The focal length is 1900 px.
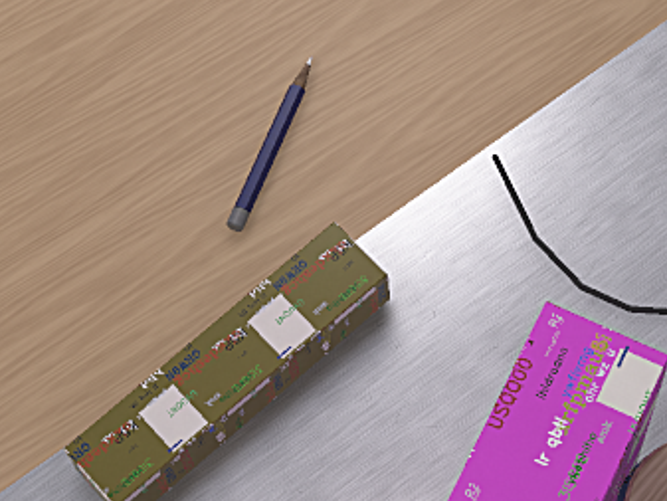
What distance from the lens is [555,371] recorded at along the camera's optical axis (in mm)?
825

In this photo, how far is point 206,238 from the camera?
42.37 inches

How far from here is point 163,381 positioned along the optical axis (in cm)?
100.4

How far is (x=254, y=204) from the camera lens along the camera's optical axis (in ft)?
3.552

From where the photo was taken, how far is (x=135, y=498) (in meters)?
0.989

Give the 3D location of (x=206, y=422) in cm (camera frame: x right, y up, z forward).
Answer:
(-6.6, -9.0, 99.3)

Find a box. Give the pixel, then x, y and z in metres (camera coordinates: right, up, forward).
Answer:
(228, 373), at (-0.055, -0.065, 1.003)

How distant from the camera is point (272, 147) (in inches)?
42.74

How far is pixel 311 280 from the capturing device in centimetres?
102.1

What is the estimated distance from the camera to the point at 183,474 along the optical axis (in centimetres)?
101.6

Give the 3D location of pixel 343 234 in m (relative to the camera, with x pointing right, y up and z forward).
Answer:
(0.005, 0.009, 1.031)

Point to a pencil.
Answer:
(268, 151)
